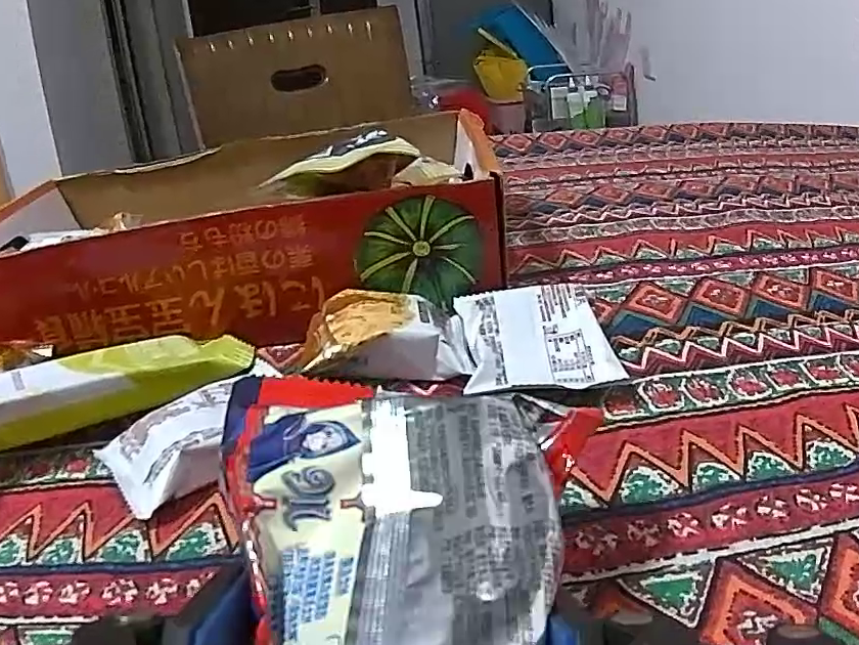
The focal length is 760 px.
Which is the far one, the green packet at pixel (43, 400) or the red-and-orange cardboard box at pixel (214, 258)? the red-and-orange cardboard box
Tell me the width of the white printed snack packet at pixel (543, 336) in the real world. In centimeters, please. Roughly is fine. 5 cm
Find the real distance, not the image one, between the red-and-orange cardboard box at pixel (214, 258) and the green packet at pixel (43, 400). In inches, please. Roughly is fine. 4 in
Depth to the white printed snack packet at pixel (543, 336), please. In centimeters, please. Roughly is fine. 30 cm
